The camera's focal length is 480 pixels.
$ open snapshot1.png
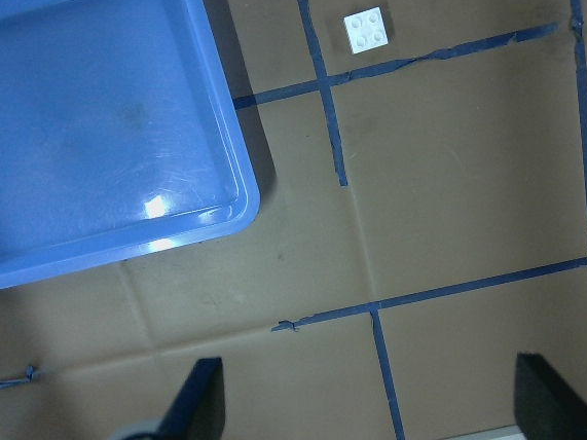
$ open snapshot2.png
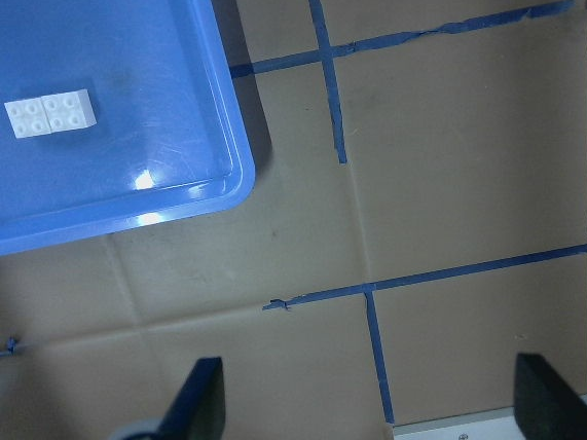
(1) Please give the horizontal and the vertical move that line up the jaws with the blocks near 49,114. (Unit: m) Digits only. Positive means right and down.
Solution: [-0.257, -0.097]
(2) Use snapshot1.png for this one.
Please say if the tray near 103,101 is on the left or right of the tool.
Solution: left
